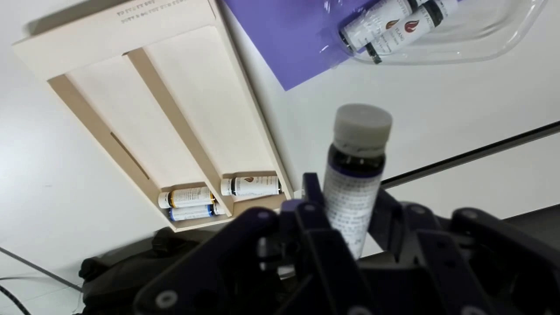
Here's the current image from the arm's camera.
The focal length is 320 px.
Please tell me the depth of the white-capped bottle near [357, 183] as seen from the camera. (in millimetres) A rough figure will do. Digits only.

131

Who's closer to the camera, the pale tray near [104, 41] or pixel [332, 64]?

pale tray near [104, 41]

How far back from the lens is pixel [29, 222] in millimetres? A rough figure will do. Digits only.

472

